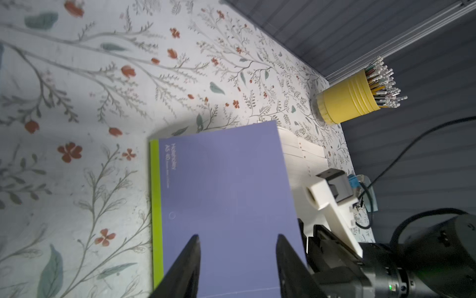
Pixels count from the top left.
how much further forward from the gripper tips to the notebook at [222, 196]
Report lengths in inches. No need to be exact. 3
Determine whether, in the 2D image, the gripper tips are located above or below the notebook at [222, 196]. below
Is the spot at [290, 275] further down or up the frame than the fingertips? down
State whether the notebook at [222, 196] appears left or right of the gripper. left
